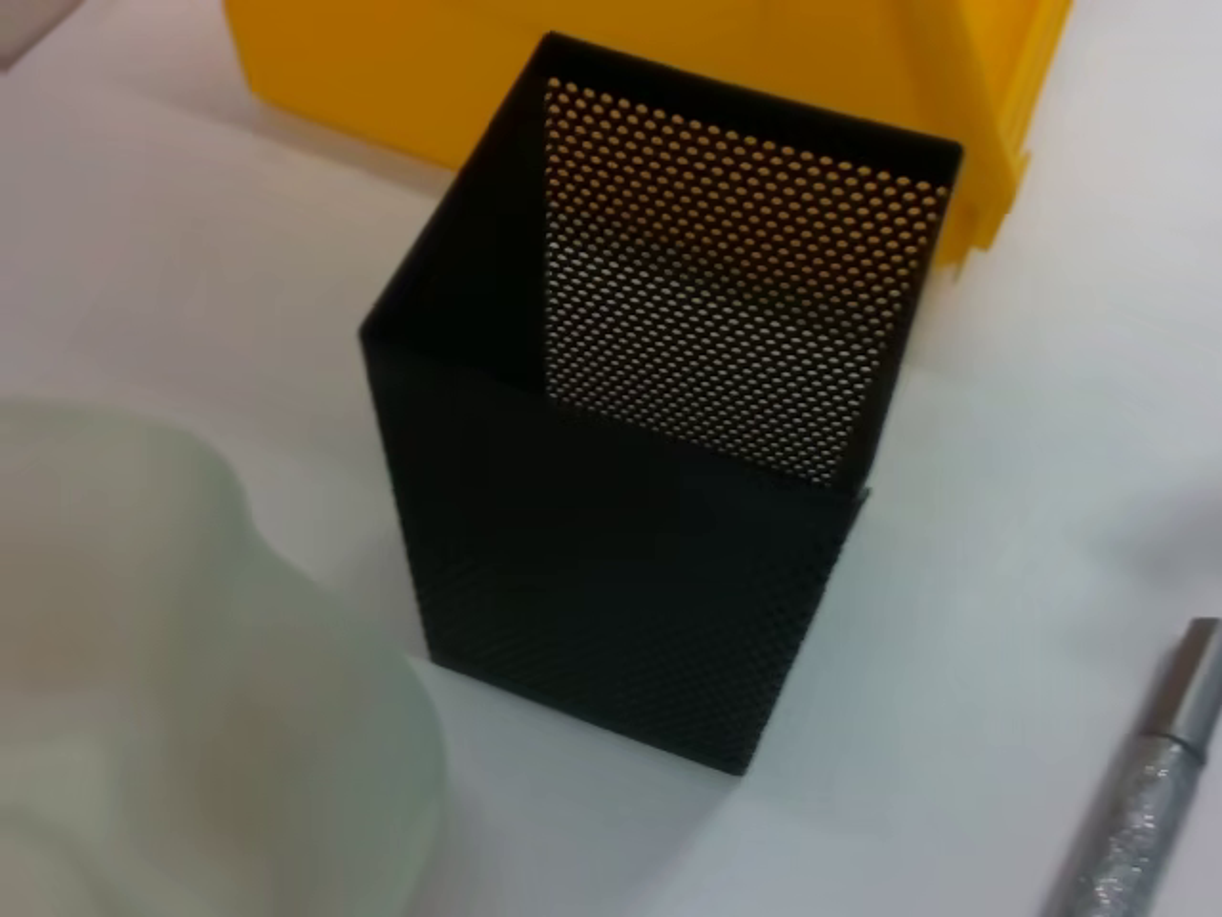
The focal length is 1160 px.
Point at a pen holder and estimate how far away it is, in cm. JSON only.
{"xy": [650, 495], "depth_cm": 16.3}
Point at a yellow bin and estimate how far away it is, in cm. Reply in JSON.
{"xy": [411, 67], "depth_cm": 29.8}
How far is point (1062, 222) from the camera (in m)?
0.325
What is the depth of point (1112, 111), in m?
0.350
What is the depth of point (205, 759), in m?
0.220
